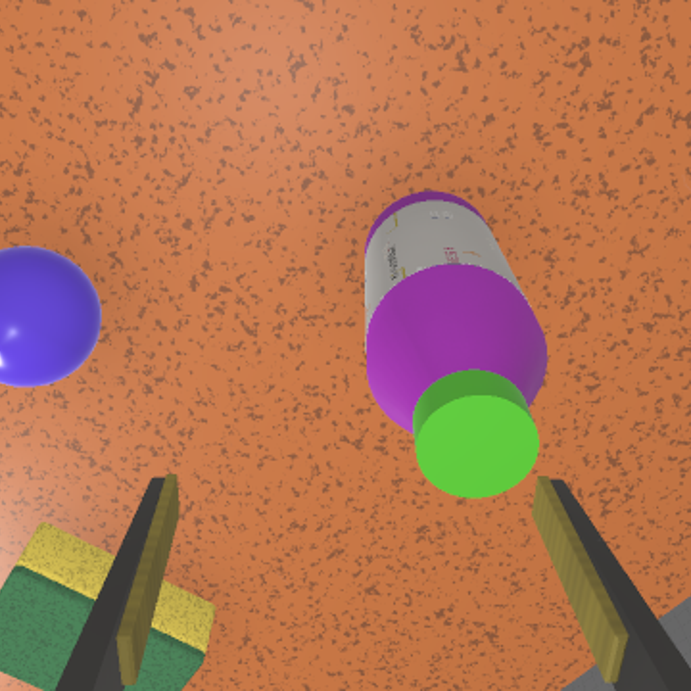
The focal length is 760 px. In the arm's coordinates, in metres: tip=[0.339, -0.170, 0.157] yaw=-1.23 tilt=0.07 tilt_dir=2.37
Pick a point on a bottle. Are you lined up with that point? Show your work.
Bottle: pixel (452, 344)
Where the gripper would land: (359, 217)
Gap right in the image: about 0.025 m
Gap up in the image: about 0.002 m
Image right, in the arm's axes = (cos(yaw), sin(yaw)) = (cos(-1.23), sin(-1.23)) = (0.334, -0.942)
Image up, in the arm's axes = (-sin(yaw), cos(yaw)) = (0.942, 0.334)
Move = gap right * image right + gap up * image up = 0.025 * (0.334, -0.942) + 0.002 * (0.942, 0.334) = (0.010, -0.023) m
Target = tip + move = (0.339, -0.170) + (0.010, -0.023) = (0.349, -0.193) m
Distance to move = sqrt(0.010^2 + (-0.023)^2) = 0.025 m
Lined up (within 0.02 m)? 0.025 >= 0.02, so no
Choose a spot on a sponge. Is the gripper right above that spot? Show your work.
Sponge: pixel (58, 613)
Where the gripper would land: (359, 217)
Gap right in the image: about -0.136 m
Gap up in the image: about -0.188 m
Image right, in the arm's axes = (cos(yaw), sin(yaw)) = (cos(-1.23), sin(-1.23)) = (0.334, -0.942)
Image up, in the arm's axes = (-sin(yaw), cos(yaw)) = (0.942, 0.334)
Move = gap right * image right + gap up * image up = -0.136 * (0.334, -0.942) + (-0.188) * (0.942, 0.334) = (-0.223, 0.065) m
Target = tip + move = (0.339, -0.170) + (-0.223, 0.065) = (0.116, -0.105) m
Distance to move = sqrt((-0.223)^2 + 0.065^2) = 0.232 m
Lined up (within 0.02 m)? 0.232 >= 0.02, so no
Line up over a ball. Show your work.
Ball: pixel (25, 315)
Where the gripper would land: (359, 217)
Gap right in the image: about -0.121 m
Gap up in the image: about -0.027 m
Image right, in the arm's axes = (cos(yaw), sin(yaw)) = (cos(-1.23), sin(-1.23)) = (0.334, -0.942)
Image up, in the arm's axes = (-sin(yaw), cos(yaw)) = (0.942, 0.334)
Move = gap right * image right + gap up * image up = -0.121 * (0.334, -0.942) + (-0.027) * (0.942, 0.334) = (-0.066, 0.105) m
Target = tip + move = (0.339, -0.170) + (-0.066, 0.105) = (0.273, -0.065) m
Distance to move = sqrt((-0.066)^2 + 0.105^2) = 0.124 m
Lined up before the move (within 0.02 m)? 0.124 >= 0.02, so no
